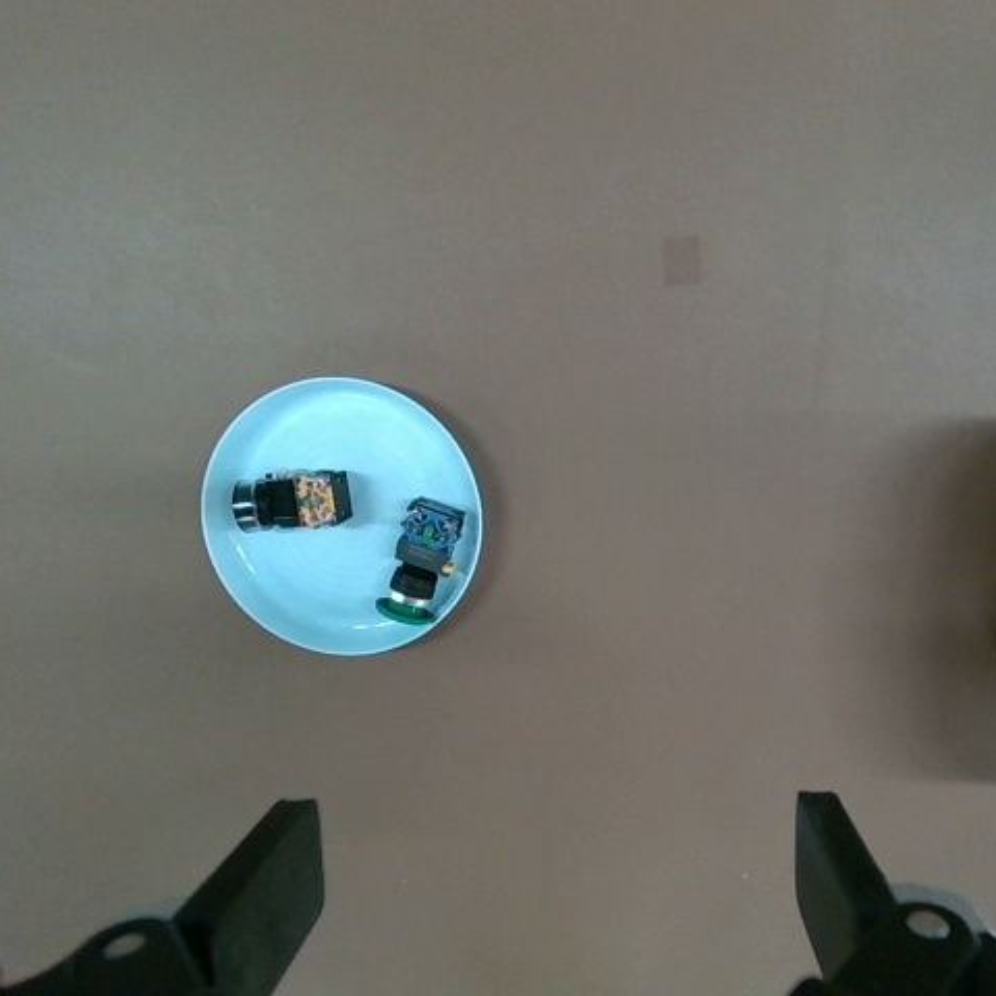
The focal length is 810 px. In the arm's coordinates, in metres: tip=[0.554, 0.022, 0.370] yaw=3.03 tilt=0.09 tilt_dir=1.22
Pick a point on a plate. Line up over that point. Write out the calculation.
Plate: at (341, 602)
Going straight down, the gripper lands at: (611, 500)
Gap right in the image ≈ -0.186 m
Gap up in the image ≈ -0.067 m
Image right, in the arm's axes = (cos(yaw), sin(yaw)) = (cos(3.03), sin(3.03)) = (-0.994, 0.111)
Image up, in the arm's axes = (-sin(yaw), cos(yaw)) = (-0.111, -0.994)
Move = gap right × image right + gap up × image up = -0.186 × (-0.994, 0.111) + (-0.067) × (-0.111, -0.994) = (0.192, 0.046) m
New position = tip + move = (0.554, 0.022) + (0.192, 0.046) = (0.746, 0.068) m
Length of the move = √(0.192² + 0.046²) = 0.197 m
Lined up before the move (within 0.02 m)? 0.197 ≥ 0.02, so no
